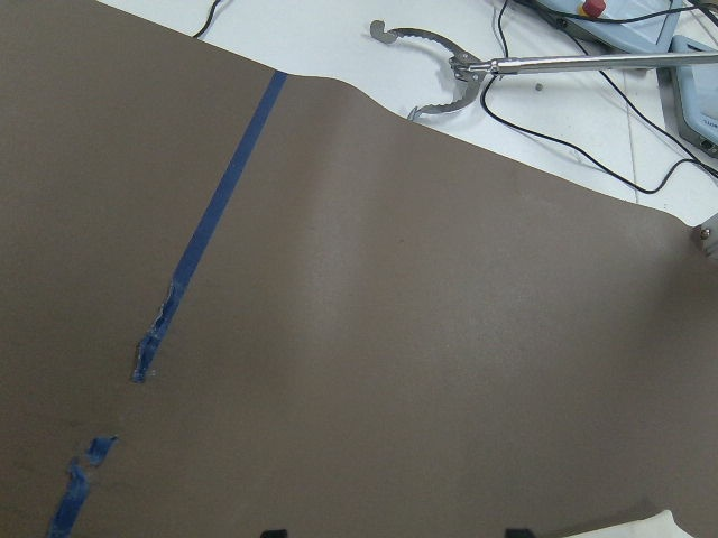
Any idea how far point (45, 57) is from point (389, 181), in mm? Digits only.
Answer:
247
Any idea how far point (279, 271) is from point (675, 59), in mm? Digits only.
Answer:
671
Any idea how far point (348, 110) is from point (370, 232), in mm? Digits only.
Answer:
112
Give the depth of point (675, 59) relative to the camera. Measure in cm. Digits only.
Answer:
69.7
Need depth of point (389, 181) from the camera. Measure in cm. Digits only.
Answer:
37.6
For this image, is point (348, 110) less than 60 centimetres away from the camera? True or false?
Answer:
True.
